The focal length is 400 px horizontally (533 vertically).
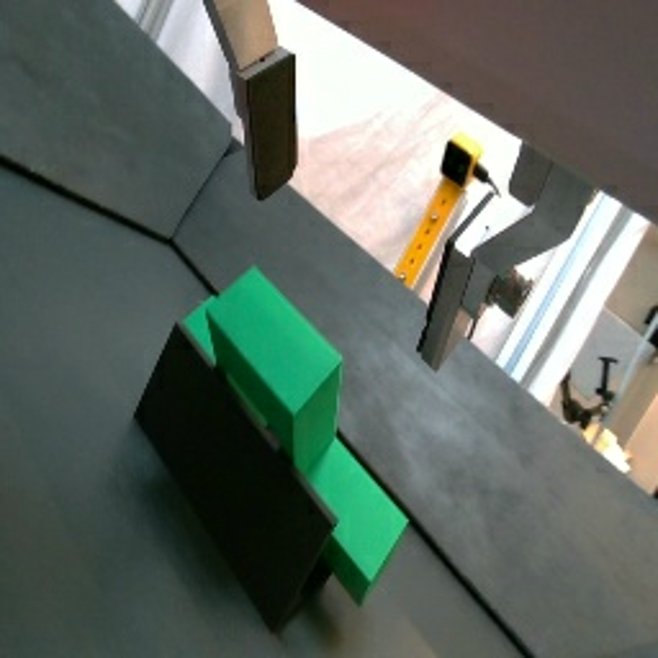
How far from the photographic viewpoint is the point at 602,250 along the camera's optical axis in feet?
1.66

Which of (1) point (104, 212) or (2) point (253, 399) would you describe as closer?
(2) point (253, 399)

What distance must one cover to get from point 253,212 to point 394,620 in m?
0.46

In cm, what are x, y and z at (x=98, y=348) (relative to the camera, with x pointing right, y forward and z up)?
(-14.1, 25.4, -0.8)

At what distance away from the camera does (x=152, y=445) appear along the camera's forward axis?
0.720ft

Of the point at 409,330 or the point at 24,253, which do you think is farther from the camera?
the point at 409,330

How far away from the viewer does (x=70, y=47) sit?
42.4 centimetres

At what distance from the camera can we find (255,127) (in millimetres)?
141

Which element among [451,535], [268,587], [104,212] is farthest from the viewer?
[104,212]

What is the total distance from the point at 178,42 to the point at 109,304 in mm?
819

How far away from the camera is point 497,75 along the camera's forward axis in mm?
62

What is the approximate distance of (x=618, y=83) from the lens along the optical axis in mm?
52

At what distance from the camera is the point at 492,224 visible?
0.10 m

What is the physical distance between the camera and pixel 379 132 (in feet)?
2.18

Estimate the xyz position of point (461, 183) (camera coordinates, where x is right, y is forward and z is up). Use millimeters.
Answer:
(200, 573, 159)

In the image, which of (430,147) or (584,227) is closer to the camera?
(584,227)

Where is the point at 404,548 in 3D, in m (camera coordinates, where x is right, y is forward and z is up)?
(0.070, 0.337, -0.137)

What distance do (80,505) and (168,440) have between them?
0.06 m

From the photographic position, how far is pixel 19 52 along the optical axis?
0.38m

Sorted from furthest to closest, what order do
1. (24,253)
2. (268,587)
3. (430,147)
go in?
(430,147) > (24,253) > (268,587)

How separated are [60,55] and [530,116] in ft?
1.65

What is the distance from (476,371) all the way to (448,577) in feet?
0.64
